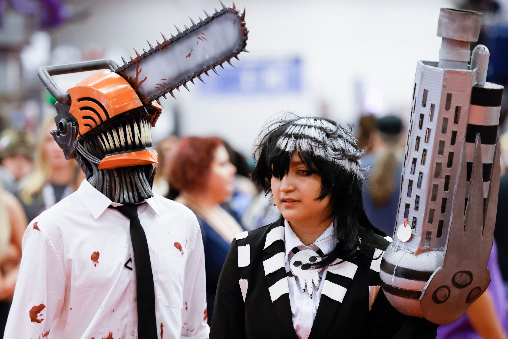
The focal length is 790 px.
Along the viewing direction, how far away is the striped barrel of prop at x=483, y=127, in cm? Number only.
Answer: 165.3
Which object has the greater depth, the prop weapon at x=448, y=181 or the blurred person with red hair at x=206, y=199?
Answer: blurred person with red hair
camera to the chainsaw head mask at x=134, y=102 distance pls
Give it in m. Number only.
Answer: 1.944
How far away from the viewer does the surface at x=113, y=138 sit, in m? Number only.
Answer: 1.943
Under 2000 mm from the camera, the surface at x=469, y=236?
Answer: yep
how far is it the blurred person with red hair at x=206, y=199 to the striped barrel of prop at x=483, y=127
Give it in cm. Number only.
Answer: 155.0
